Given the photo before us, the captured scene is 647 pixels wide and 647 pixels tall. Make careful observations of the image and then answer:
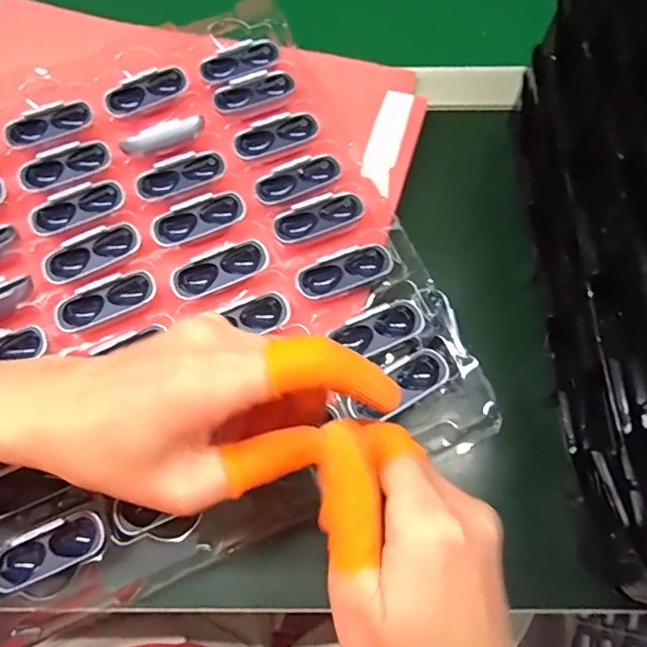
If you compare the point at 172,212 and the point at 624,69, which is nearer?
the point at 624,69

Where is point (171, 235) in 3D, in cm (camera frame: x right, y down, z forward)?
(-9.9, -5.7, 34.9)

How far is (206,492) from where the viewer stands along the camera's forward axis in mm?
193

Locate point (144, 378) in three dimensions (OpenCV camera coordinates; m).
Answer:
(-0.060, 0.019, 0.181)

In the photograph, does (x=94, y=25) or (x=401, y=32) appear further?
(x=401, y=32)

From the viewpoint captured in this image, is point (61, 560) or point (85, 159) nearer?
point (61, 560)

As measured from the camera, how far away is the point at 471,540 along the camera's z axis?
17.7 centimetres

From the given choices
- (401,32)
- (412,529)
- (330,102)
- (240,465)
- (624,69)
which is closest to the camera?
(412,529)

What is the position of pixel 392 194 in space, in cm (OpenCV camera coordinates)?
(4.7, -8.9, 37.4)

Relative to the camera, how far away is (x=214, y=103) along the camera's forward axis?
38.3 cm

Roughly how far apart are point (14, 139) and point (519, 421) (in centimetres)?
38.3

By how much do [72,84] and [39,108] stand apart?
31 millimetres

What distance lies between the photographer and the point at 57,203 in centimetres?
35.0

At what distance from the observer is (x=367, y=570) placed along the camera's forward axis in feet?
0.579

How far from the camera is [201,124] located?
0.370 meters

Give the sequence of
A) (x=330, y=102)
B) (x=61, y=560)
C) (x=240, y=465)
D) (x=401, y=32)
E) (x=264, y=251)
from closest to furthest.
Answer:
1. (x=240, y=465)
2. (x=61, y=560)
3. (x=264, y=251)
4. (x=330, y=102)
5. (x=401, y=32)

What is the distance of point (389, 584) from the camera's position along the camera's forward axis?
17.2 cm

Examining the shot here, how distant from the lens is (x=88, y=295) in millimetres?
327

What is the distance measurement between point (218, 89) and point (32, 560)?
12.53 inches

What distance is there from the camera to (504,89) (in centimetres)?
40.8

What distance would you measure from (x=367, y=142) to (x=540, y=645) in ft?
3.093

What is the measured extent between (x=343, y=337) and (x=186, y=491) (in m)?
0.151

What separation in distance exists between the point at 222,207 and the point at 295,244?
0.058 meters
